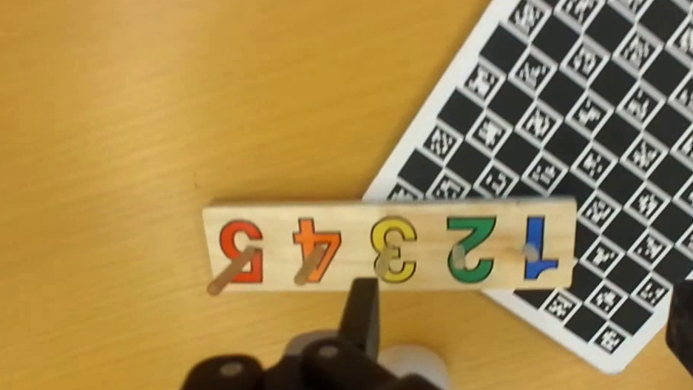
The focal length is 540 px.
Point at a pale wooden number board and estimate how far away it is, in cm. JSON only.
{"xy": [426, 246], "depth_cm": 31.6}
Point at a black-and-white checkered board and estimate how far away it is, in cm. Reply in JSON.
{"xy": [644, 132], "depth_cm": 30.6}
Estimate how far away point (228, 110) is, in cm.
30.9
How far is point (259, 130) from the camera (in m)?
0.31
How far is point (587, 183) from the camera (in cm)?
31.5
